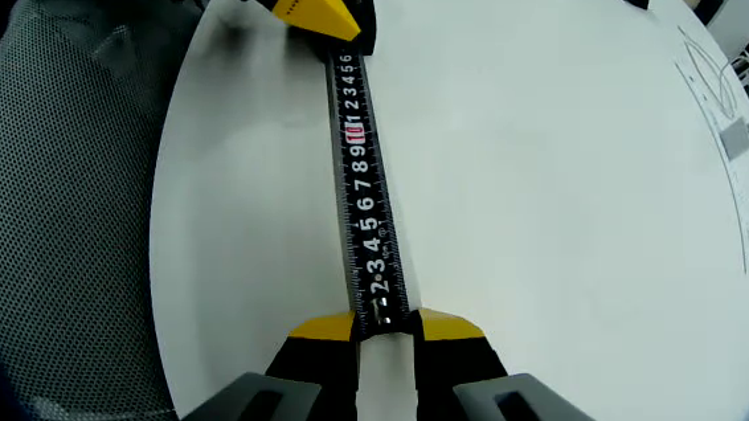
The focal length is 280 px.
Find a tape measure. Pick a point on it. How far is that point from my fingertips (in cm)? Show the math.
Where the fingertips would meet: at (387, 308), depth ≈ 12.5 cm
Tape measure: at (369, 238), depth ≈ 12.5 cm
Forward = object depth − fingertip depth = 12.5 − 12.5 = 0.0 cm
Right of the fingertips ≈ -0.8 cm
Down from the fingertips ≈ -3.5 cm
Total distance = √(forward² + right² + down²) = √(0.0² + (-0.8)² + (-3.5)²) = 3.6 cm
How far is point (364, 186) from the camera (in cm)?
13.4
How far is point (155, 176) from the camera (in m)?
0.159
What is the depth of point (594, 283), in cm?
11.9
